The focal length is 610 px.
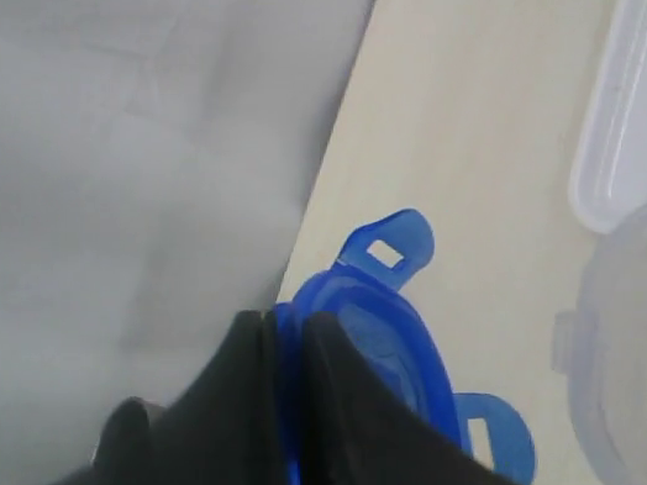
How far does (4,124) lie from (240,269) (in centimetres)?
22.0

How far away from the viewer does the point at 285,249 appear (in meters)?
0.561

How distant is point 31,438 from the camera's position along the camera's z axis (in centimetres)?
44.9

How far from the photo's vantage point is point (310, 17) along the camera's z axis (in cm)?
54.1

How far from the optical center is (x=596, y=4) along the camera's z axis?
37.7cm

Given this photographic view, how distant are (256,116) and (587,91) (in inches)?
10.51

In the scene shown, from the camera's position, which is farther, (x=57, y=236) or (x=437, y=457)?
(x=57, y=236)

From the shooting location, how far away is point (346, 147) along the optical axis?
53.8cm

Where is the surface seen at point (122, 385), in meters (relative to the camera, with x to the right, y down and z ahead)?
(-0.162, 0.115, 0.488)

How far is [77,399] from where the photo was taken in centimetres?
46.7

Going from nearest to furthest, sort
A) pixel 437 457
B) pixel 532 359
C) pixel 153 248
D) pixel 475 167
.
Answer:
pixel 437 457 → pixel 532 359 → pixel 475 167 → pixel 153 248

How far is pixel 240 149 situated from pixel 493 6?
22.7 cm

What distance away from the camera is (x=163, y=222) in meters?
0.489

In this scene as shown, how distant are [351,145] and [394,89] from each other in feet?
0.197

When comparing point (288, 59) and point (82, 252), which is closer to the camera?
point (82, 252)

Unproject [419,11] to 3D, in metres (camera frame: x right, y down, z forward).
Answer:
(0.080, -0.194, 0.510)

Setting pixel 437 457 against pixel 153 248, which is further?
pixel 153 248

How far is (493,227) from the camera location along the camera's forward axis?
390mm

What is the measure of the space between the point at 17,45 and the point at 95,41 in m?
0.053

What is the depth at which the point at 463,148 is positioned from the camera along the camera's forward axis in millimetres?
428

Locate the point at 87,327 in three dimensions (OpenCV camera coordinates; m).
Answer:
(-0.182, 0.066, 0.465)

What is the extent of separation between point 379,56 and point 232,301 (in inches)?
9.98

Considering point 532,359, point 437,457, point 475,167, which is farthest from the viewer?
point 475,167
